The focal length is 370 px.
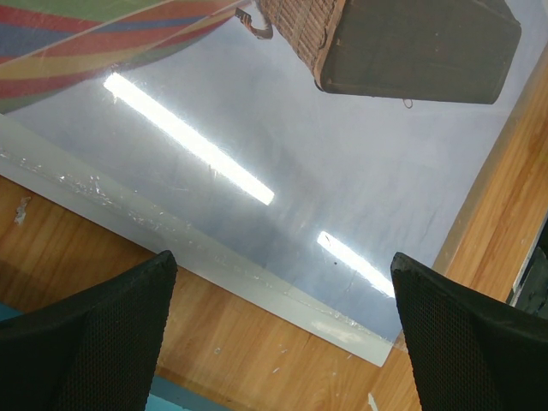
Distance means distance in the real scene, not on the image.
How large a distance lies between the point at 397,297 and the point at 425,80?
0.454 feet

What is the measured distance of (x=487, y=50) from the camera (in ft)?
0.789

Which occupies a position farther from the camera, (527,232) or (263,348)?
(527,232)

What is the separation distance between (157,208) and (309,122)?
0.262 ft

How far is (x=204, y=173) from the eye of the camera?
0.152 meters

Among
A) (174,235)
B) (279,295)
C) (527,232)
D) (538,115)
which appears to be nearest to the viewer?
(174,235)

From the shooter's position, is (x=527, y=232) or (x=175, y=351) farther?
(x=527, y=232)

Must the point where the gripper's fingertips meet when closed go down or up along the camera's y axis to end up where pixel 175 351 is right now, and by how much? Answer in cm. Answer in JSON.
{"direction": "down", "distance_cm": 4.4}

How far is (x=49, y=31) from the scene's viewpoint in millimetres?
116

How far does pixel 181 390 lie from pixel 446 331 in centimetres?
12.0

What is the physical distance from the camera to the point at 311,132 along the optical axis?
17.7 centimetres

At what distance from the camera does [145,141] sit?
137 mm

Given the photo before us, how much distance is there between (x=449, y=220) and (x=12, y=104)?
0.246 meters

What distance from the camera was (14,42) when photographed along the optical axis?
0.368 ft

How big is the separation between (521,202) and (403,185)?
163mm

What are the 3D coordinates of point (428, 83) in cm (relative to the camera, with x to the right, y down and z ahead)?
(9.1, -7.2, 21.4)

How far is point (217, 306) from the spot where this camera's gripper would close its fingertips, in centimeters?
4.4

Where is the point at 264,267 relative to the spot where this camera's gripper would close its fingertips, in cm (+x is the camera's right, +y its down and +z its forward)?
(-0.8, 0.9, 2.6)

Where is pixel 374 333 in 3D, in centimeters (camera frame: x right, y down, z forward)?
(6.3, 8.1, 23.0)

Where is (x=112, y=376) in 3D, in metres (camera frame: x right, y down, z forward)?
(-0.042, 0.044, 0.096)

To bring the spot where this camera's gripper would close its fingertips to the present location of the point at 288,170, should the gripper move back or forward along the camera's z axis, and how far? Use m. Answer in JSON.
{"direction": "forward", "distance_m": 0.024}

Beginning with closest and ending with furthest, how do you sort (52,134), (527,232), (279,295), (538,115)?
1. (52,134)
2. (279,295)
3. (538,115)
4. (527,232)

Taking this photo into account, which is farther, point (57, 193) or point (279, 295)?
point (279, 295)

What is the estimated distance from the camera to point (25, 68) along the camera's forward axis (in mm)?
114

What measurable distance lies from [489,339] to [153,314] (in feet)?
0.323

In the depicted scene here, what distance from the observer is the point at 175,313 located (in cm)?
15.9

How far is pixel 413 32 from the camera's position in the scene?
201 millimetres
